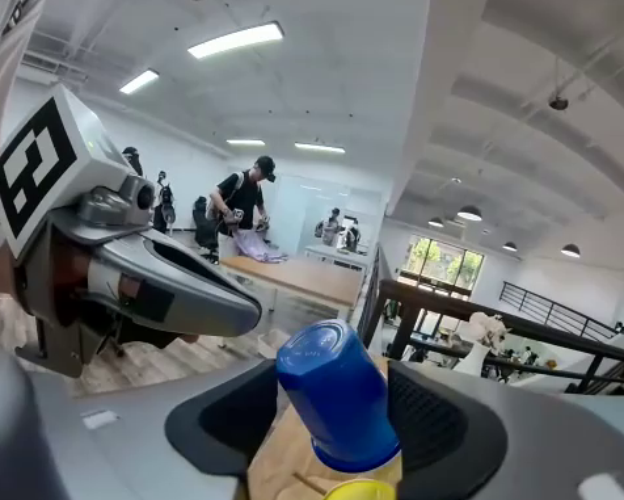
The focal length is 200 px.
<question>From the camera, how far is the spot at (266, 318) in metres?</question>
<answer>2.27m.</answer>
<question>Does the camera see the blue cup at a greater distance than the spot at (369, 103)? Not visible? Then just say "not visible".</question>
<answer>no</answer>
